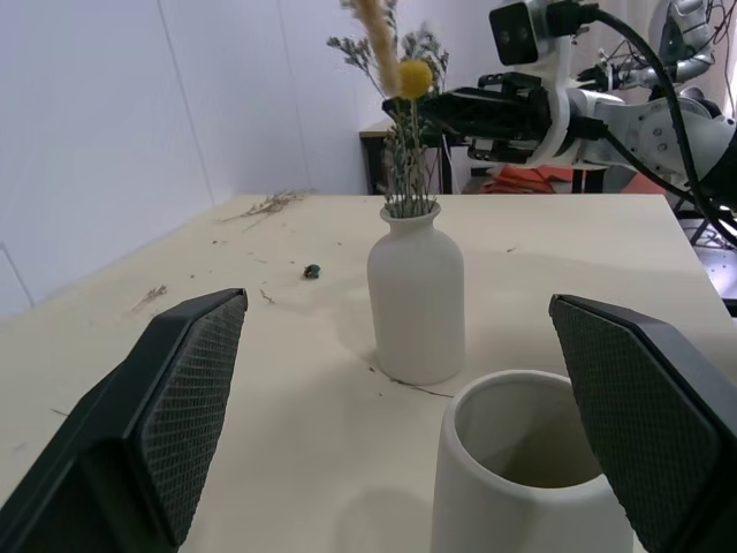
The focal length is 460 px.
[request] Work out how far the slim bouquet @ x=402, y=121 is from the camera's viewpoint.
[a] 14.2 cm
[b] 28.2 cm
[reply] b
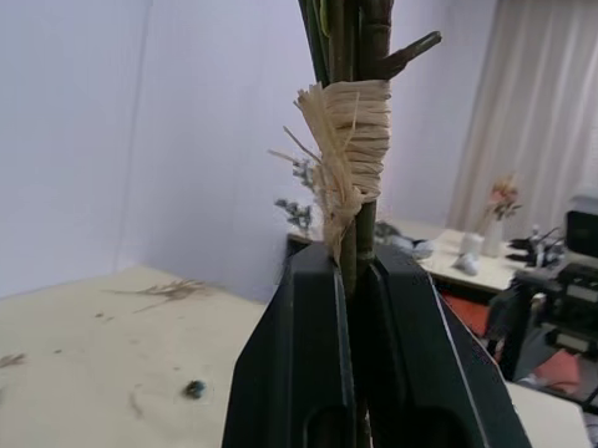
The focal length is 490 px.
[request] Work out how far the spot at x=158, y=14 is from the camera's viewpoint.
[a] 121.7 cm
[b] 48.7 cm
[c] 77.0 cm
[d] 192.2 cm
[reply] c
